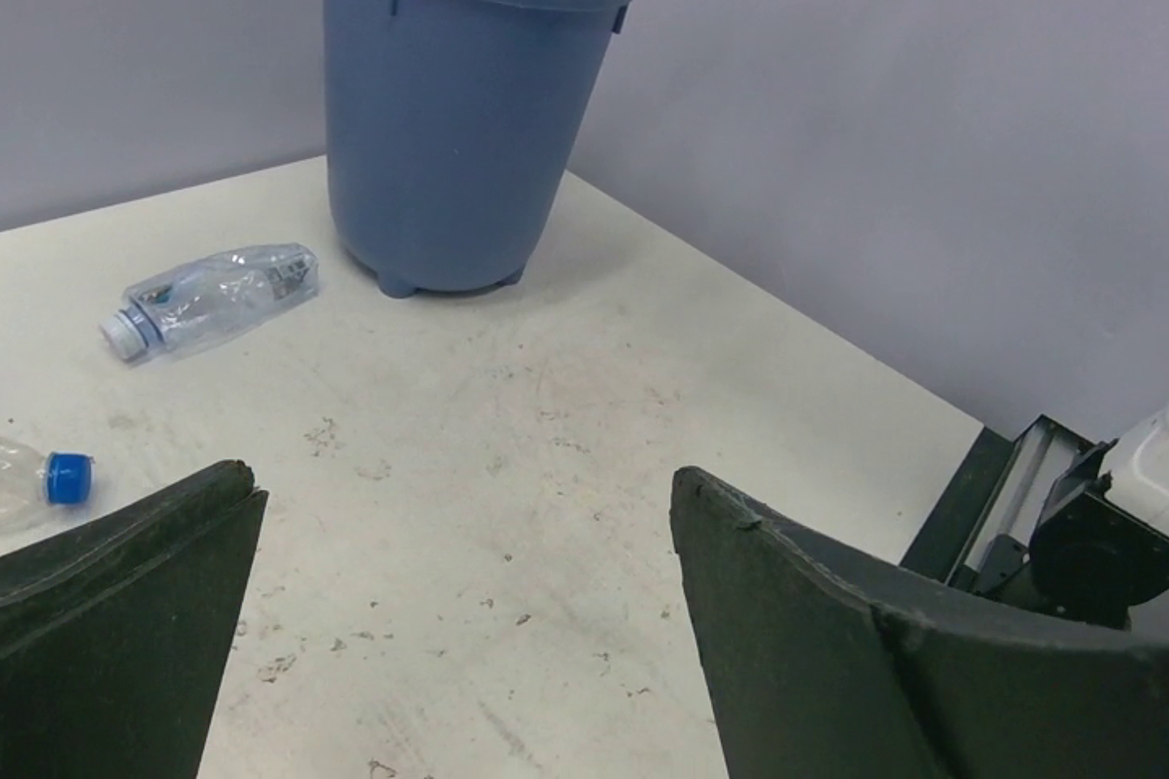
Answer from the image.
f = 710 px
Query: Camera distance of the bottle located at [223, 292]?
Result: approx. 556mm
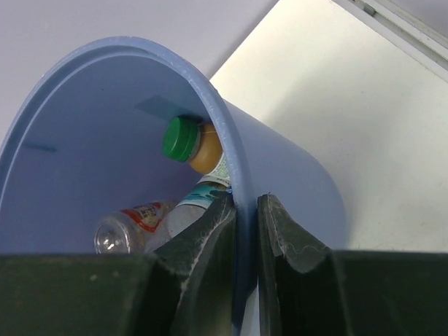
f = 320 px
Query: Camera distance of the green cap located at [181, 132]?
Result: approx. 295mm
